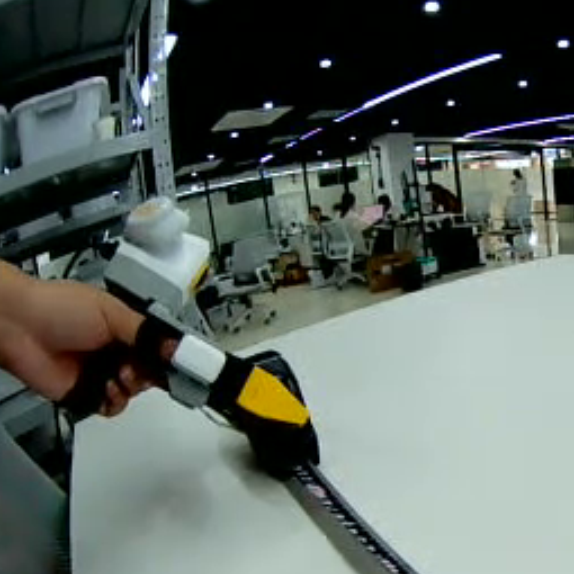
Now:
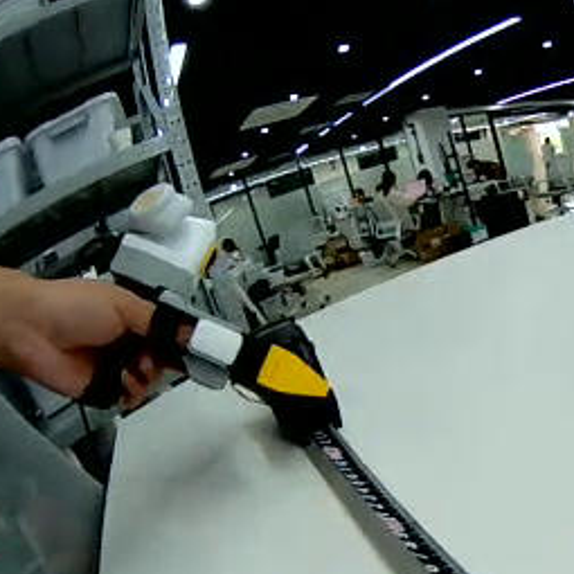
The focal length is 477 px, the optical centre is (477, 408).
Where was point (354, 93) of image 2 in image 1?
[327, 109]
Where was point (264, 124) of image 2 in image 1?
[235, 129]
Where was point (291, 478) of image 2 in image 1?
[271, 507]
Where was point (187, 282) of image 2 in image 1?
[177, 297]
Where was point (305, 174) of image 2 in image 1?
[265, 184]
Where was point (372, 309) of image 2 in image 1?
[342, 341]
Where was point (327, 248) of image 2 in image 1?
[278, 263]
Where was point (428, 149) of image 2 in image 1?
[390, 174]
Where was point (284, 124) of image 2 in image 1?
[255, 132]
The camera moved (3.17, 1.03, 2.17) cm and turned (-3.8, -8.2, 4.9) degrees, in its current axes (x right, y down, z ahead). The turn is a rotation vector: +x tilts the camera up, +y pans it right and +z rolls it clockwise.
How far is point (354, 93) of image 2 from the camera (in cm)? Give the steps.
Match in image 1: (327, 109)
Lens distortion: too large to triangulate
Estimated depth ≈ 477.5 cm
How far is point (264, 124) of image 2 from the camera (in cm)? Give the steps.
Match in image 1: (235, 129)
Lens distortion: too large to triangulate
Estimated depth ≈ 463.6 cm
